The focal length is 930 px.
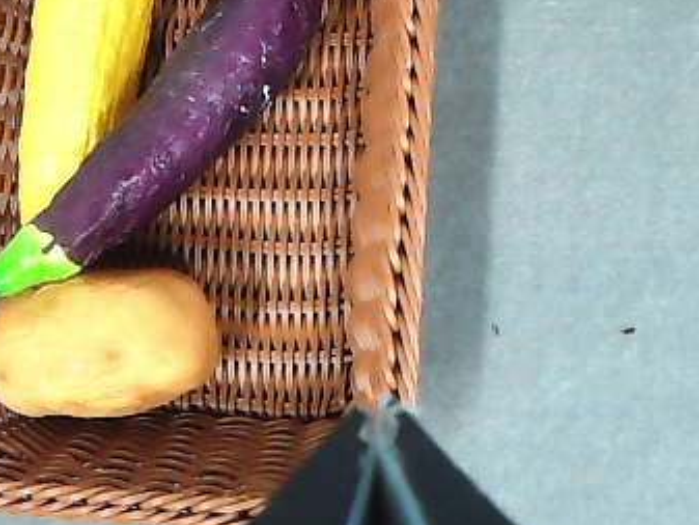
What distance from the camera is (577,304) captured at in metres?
0.375

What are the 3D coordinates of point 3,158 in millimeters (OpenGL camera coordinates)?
(-139, 42, -382)

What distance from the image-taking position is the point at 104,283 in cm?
34.6

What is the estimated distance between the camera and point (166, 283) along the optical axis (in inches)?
13.73

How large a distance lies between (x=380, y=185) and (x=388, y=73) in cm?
4.1

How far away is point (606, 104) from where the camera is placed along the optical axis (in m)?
0.376

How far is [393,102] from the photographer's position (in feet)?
1.087

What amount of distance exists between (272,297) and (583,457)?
14.1 centimetres

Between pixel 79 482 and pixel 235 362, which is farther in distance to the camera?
pixel 235 362

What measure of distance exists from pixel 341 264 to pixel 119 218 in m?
0.091

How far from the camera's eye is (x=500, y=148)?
383 millimetres

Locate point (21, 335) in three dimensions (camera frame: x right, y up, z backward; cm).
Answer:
(-11.8, -2.6, -34.4)

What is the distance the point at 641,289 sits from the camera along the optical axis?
371mm

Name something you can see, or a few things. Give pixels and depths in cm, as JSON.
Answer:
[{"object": "basket", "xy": [393, 65], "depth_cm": 33.4}]

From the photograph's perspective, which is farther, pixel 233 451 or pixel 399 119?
pixel 233 451

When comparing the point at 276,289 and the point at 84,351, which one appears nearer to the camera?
the point at 84,351

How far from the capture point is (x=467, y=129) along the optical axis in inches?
15.16

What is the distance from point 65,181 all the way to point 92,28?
0.192ft
